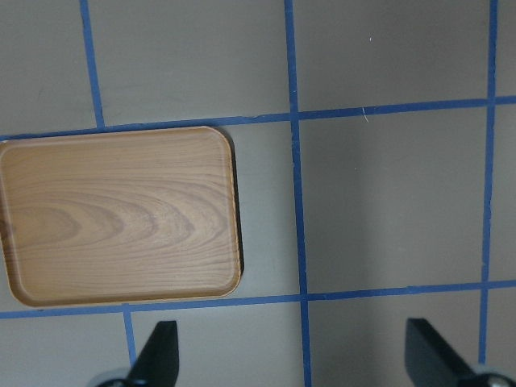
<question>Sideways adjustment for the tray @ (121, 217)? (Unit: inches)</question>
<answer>7.6 inches left</answer>
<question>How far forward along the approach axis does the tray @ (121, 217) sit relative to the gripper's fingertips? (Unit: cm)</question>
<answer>Roughly 32.8 centimetres</answer>
